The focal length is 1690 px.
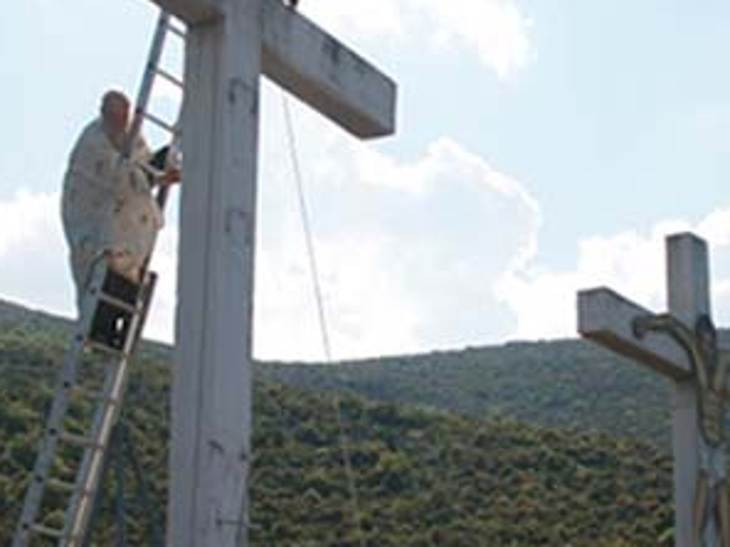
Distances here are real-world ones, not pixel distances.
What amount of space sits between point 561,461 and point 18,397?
10.8 meters

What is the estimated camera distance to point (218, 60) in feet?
24.5

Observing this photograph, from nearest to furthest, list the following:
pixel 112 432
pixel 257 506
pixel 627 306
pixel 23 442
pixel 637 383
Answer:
pixel 112 432 < pixel 627 306 < pixel 257 506 < pixel 23 442 < pixel 637 383

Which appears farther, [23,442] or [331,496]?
[23,442]

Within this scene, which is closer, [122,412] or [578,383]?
[122,412]

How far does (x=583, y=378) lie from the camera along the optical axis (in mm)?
47180

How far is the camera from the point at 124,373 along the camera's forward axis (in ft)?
24.6

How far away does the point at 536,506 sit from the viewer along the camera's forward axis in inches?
1175

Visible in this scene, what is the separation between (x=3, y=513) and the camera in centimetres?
2777

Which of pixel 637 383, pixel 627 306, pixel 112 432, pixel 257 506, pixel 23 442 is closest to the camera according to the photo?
pixel 112 432

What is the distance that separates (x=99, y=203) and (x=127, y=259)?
0.29m

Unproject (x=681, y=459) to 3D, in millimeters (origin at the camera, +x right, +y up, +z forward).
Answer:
(2222, -1306, 11873)

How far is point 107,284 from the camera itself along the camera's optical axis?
7421mm

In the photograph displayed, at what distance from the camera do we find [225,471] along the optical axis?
22.6 feet

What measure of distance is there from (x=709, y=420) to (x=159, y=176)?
5582 millimetres

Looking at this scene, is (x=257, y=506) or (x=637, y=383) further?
(x=637, y=383)

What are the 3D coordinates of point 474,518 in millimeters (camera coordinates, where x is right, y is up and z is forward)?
(1840, -4118, 28333)

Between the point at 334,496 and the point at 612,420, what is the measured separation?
57.8 feet

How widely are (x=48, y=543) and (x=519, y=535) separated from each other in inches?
399

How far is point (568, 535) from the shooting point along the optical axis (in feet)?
90.4

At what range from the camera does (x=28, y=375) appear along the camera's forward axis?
3554 cm

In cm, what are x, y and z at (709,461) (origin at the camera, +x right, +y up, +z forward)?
(241, -132, 1184)

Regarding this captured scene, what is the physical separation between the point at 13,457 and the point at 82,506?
24.1m
